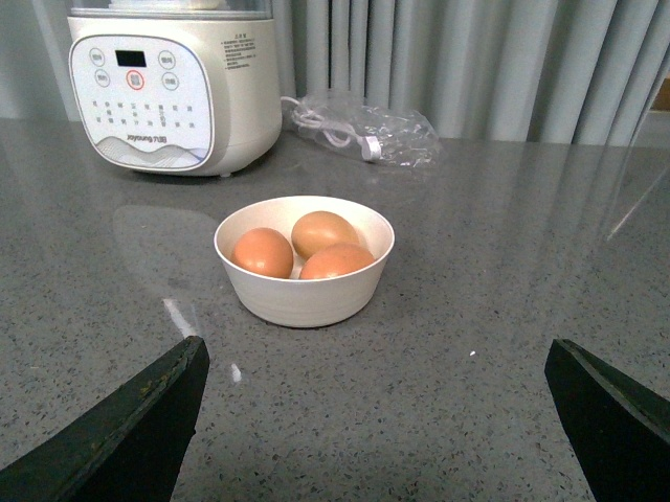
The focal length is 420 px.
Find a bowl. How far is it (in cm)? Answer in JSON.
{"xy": [303, 283], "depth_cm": 23.3}
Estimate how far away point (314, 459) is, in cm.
19.1
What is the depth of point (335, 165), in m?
0.553
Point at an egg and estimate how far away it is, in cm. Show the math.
Position in the image: (263, 252)
Endpoints: (235, 242), (293, 261)
Size in the image = sqrt((293 - 235)^2 + (261 - 242)^2) = 61 px
Physical size ≈ 4.1 cm
Depth = focal length * physical size / size in the image = 420 * 4.1 / 61 = 28.2 cm
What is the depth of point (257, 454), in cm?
19.3
